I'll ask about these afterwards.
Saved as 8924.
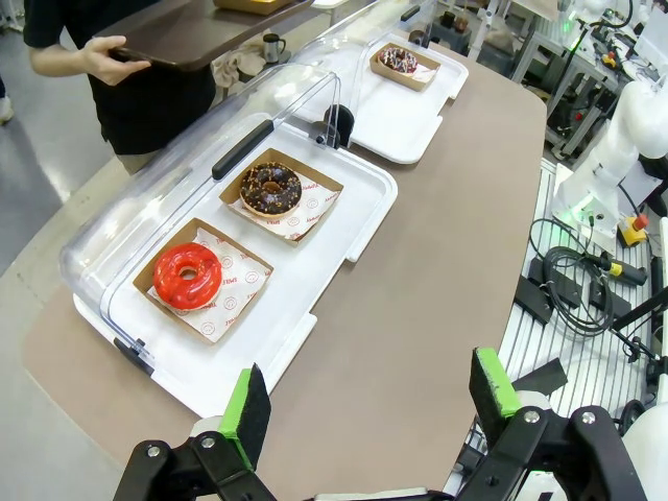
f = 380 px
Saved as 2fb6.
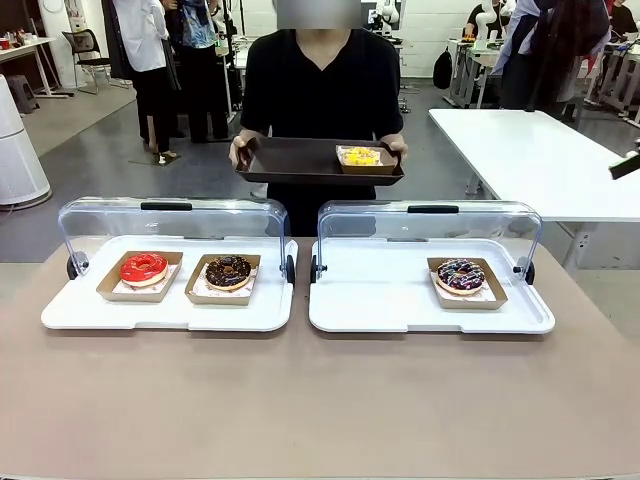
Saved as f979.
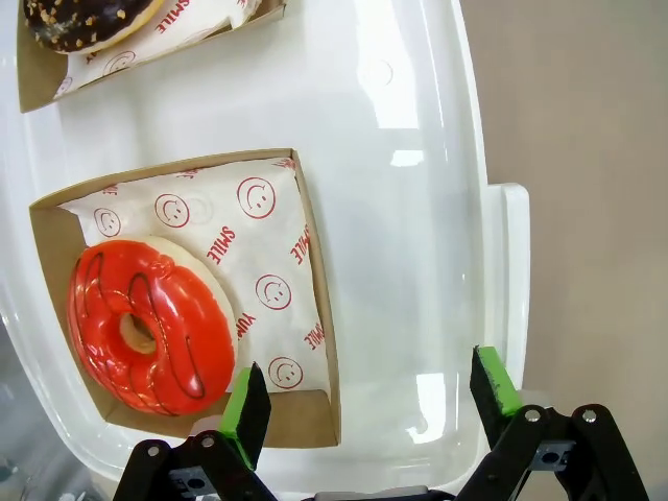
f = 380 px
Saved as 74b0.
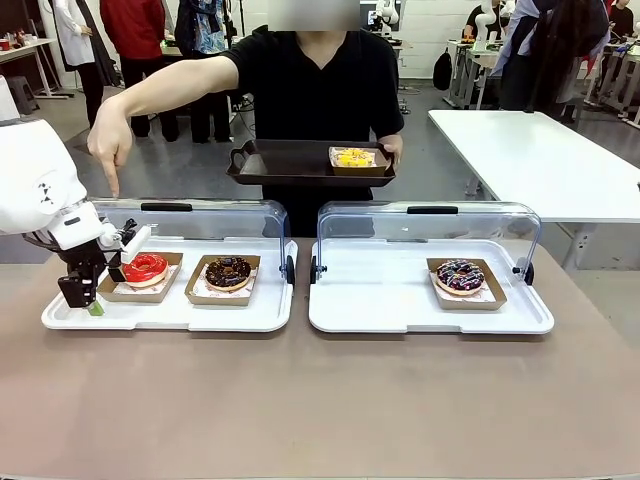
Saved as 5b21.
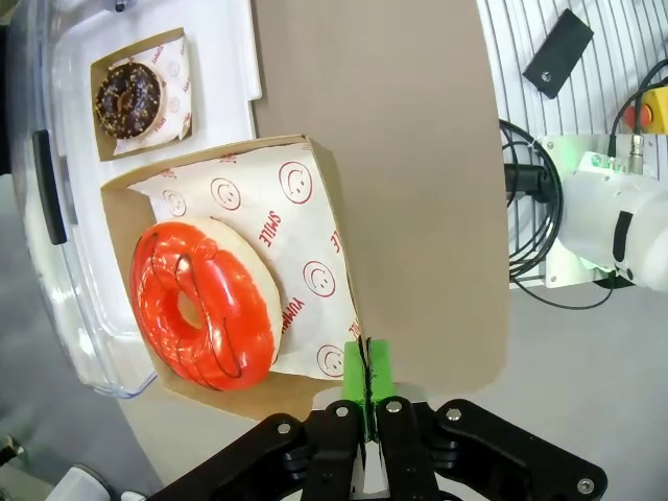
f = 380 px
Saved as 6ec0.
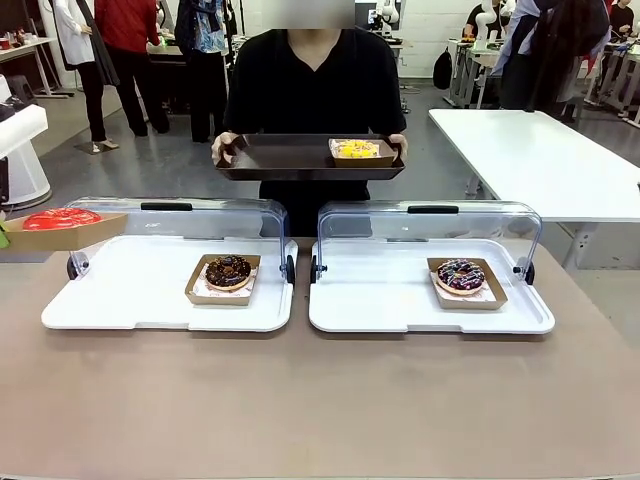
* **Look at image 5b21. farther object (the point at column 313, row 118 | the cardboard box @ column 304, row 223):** point at column 313, row 118
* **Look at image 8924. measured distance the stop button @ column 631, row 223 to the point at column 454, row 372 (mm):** 808
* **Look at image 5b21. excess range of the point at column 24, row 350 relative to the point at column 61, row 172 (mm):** 1371
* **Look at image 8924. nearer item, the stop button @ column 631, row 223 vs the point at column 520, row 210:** point at column 520, row 210
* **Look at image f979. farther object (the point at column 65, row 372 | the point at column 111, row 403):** point at column 65, row 372
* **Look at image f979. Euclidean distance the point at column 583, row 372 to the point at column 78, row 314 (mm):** 265
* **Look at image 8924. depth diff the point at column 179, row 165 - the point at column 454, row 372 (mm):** -126
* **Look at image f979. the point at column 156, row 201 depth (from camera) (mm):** 159
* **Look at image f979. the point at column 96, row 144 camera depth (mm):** 160
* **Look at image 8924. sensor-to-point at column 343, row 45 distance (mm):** 523
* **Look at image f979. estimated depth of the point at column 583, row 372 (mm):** 173
